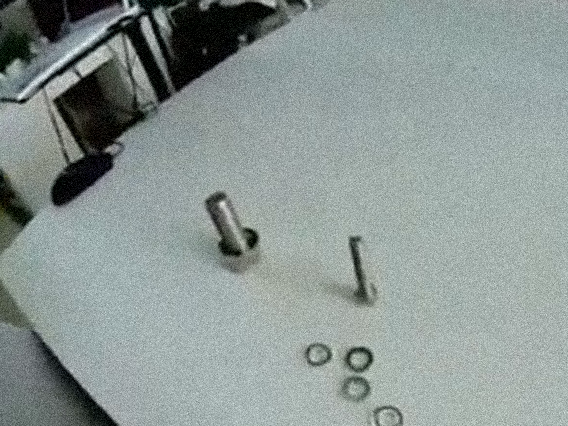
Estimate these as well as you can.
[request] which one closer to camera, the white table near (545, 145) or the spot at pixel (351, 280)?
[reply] the spot at pixel (351, 280)
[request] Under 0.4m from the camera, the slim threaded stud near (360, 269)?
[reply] yes
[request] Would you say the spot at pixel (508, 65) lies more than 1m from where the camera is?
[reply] no
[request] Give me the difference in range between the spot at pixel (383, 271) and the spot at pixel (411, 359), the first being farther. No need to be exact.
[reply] 0.06m
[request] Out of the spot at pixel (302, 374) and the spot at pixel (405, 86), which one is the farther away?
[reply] the spot at pixel (405, 86)
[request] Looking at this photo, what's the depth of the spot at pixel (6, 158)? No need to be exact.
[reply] 1.69m
